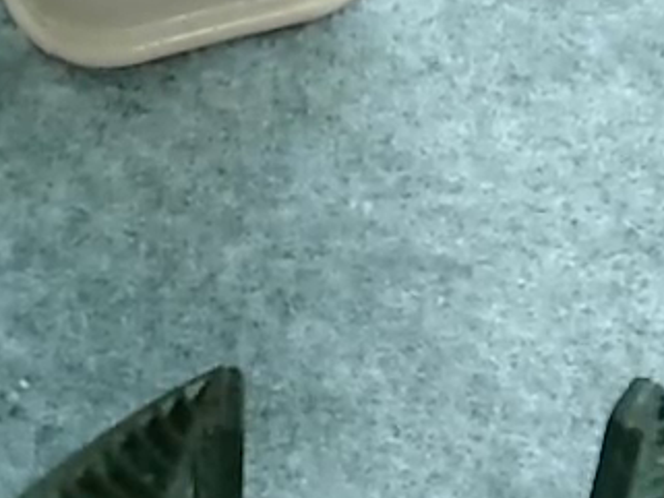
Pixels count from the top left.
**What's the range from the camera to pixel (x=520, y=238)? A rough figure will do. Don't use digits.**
one hundred seventy-seven millimetres

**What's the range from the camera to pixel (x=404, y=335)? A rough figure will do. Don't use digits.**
one hundred sixty-seven millimetres

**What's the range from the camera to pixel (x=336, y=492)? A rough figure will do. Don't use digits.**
one hundred fifty-eight millimetres

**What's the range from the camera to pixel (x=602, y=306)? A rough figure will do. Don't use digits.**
one hundred seventy-six millimetres

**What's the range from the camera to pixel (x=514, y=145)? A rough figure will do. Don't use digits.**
one hundred eighty-two millimetres

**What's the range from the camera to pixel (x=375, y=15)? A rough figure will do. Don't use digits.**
one hundred eighty-five millimetres

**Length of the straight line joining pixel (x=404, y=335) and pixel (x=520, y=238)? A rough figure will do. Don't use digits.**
thirty millimetres

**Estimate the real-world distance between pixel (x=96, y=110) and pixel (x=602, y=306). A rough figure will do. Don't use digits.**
one hundred millimetres

